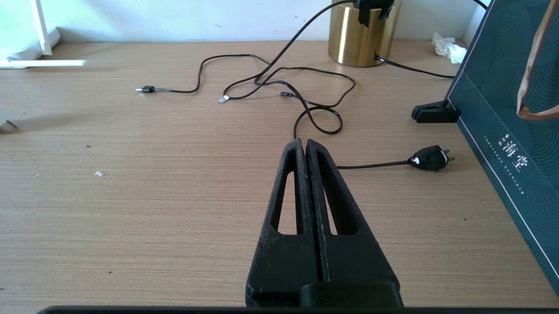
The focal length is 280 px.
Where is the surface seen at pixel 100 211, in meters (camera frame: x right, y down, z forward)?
(-0.217, 0.062, 0.332)

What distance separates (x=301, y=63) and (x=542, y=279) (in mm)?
465

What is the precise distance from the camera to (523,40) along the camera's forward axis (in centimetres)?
30.7

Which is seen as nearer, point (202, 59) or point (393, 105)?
point (393, 105)

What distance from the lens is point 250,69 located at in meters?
0.538

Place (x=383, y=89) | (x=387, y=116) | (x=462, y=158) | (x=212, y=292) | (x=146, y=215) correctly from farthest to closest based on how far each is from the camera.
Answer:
(x=383, y=89)
(x=387, y=116)
(x=462, y=158)
(x=146, y=215)
(x=212, y=292)

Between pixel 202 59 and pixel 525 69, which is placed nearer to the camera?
pixel 525 69

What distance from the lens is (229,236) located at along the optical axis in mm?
307

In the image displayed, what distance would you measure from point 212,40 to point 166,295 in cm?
53.4

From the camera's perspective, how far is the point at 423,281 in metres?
0.275

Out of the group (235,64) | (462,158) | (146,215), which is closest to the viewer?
(146,215)

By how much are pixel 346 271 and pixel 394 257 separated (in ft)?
0.836

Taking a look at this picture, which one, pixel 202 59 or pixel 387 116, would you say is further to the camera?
pixel 202 59

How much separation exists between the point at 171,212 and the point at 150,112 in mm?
206

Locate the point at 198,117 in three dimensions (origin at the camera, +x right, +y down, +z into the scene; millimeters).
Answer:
(-132, -67, 445)

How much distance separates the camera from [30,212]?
0.332 meters

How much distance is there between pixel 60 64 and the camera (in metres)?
0.524

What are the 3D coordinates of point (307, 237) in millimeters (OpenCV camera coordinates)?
(7, 22, 79)

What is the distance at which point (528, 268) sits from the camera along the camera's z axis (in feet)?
0.930

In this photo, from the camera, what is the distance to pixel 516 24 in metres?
0.315

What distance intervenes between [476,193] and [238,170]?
30.0 cm

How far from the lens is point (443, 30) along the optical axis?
0.592m

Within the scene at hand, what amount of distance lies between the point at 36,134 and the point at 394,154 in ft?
1.757
